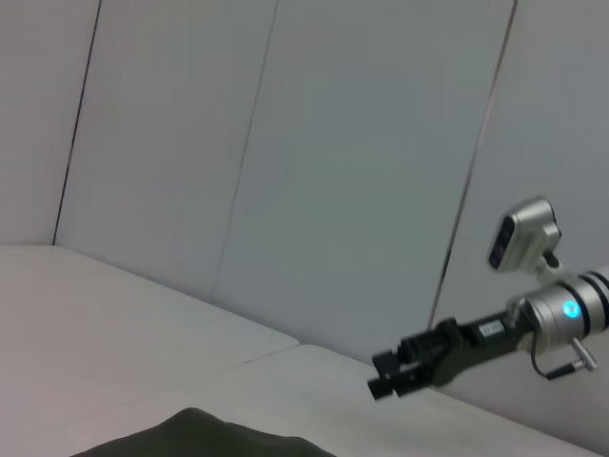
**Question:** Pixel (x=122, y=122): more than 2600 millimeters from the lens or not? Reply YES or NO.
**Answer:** NO

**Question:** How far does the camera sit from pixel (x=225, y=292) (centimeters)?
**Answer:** around 100.2 centimeters

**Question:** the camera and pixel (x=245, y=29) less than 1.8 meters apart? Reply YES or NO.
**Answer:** YES

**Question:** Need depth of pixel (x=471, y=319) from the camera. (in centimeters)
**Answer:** around 82.2 centimeters

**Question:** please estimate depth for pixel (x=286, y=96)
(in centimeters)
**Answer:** around 96.3 centimeters

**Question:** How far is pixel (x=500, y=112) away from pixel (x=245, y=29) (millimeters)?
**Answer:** around 453 millimeters

